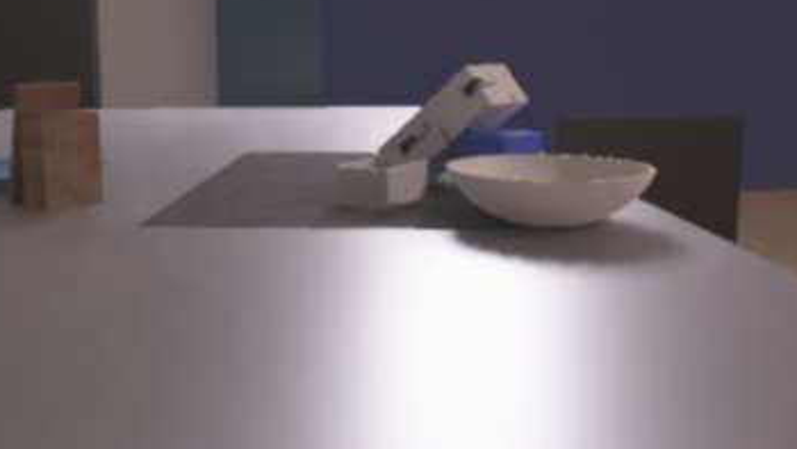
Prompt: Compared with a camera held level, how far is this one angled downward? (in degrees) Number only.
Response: 11

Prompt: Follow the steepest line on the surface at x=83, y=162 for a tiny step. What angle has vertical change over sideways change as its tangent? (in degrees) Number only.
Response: 90

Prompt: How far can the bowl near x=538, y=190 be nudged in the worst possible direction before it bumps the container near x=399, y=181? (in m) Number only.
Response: 0.045

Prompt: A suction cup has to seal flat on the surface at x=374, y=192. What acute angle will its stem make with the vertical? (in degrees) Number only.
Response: 90

